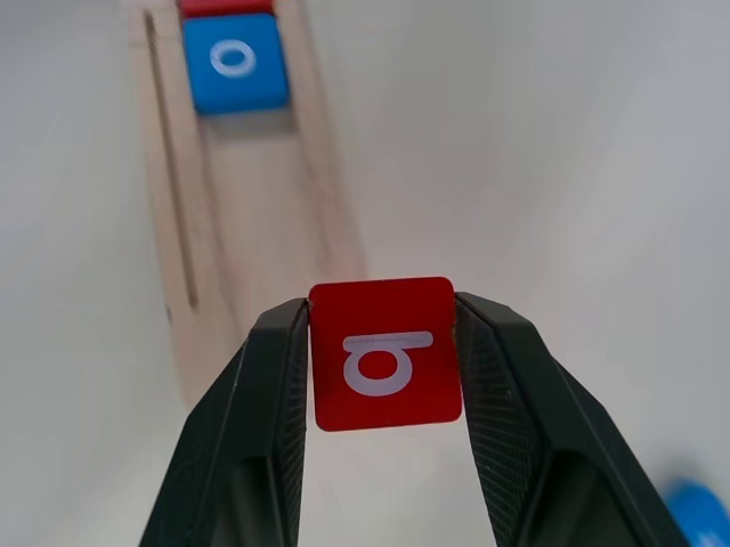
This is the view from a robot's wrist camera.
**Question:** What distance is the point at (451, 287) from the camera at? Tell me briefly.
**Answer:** Depth: 3.9 inches.

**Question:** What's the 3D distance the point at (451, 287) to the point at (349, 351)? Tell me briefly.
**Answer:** approx 1.0 inches

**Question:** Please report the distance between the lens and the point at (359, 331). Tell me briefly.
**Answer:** Looks like 3.9 inches.

